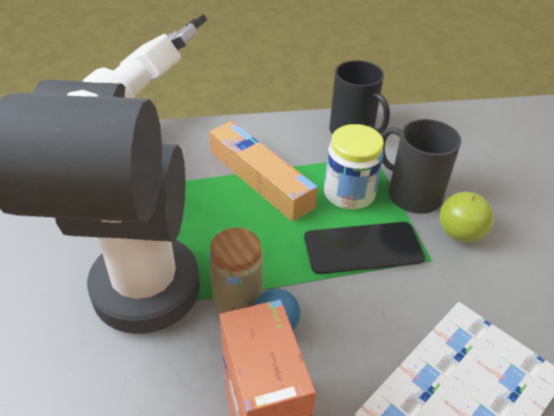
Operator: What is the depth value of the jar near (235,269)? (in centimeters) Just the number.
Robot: 62.2
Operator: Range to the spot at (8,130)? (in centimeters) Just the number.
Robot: 42.4
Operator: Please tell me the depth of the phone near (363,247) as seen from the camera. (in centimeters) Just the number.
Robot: 76.5
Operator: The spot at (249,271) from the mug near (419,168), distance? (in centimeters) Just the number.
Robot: 29.2
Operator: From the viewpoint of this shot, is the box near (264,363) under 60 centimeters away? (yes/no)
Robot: Yes
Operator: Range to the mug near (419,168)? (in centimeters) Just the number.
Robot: 76.9
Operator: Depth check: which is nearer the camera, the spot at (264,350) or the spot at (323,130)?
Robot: spot at (264,350)
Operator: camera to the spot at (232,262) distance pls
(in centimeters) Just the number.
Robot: 61.8
